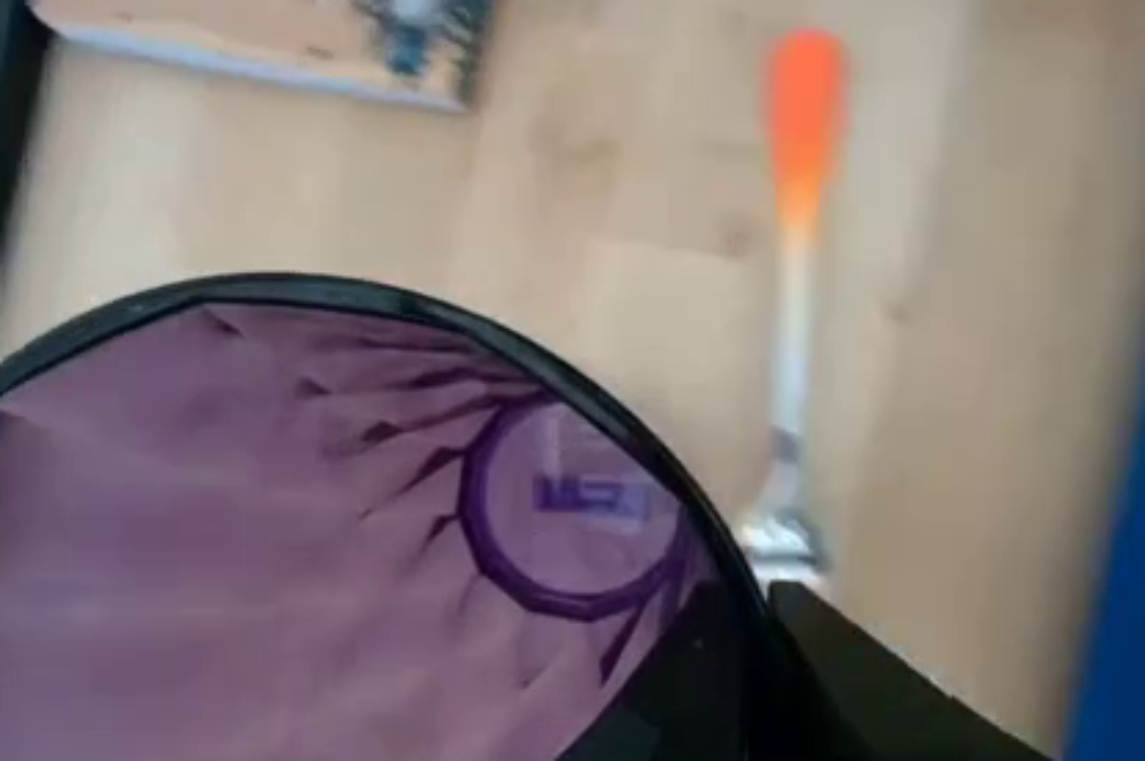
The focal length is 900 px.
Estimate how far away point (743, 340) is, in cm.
27.5
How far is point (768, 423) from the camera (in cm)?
27.3
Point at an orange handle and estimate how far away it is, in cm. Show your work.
Location: (809, 53)
Opposite edges: (805, 31), (805, 238)
Size in the image = 238 - 31 = 207 px
True size: about 6.4 cm
Depth = focal length * true size / size in the image = 900 * 6.4 / 207 = 27.8 cm
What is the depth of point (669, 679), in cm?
7.5
